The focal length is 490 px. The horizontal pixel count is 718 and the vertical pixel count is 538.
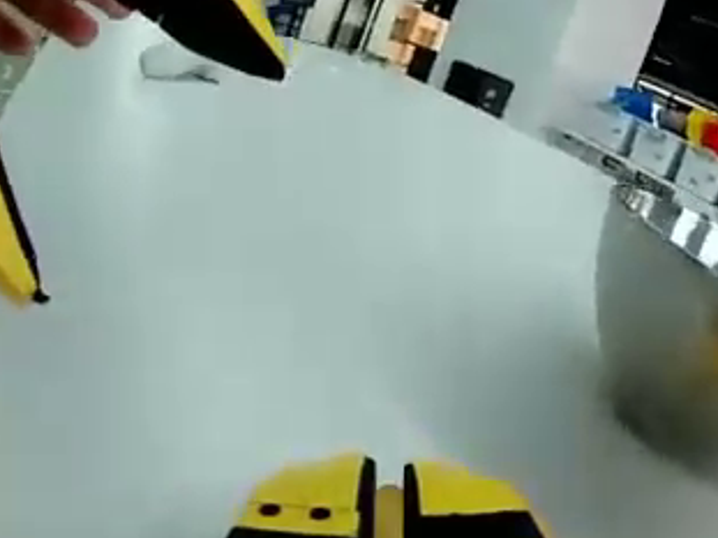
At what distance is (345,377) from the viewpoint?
179 millimetres

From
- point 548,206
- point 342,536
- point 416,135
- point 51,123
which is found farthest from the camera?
point 416,135

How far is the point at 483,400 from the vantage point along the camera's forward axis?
0.19 m

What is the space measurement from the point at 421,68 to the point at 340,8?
269.3 cm

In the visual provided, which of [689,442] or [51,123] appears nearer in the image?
[689,442]

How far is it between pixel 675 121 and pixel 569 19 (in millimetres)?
864

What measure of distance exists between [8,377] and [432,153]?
534mm

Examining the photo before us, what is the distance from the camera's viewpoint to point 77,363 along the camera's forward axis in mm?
137

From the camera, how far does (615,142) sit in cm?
235.2

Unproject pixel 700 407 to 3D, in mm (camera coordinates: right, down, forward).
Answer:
(106, 47, 122)

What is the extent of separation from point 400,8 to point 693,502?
573.9cm

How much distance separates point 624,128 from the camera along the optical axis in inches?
90.18

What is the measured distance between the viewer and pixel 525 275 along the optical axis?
0.32 m

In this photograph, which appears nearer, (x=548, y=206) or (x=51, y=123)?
(x=51, y=123)

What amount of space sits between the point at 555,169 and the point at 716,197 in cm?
170.5

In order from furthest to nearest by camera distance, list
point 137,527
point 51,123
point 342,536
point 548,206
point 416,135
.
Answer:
point 416,135, point 548,206, point 51,123, point 137,527, point 342,536

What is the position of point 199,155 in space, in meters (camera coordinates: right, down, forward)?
(-0.114, -0.078, 0.326)

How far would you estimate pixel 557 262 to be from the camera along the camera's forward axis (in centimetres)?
37.5

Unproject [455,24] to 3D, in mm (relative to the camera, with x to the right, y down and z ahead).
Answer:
(674, -1724, 3086)

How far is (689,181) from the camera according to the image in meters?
1.98

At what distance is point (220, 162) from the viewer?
0.33 m

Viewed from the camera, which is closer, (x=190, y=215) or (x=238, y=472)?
(x=238, y=472)
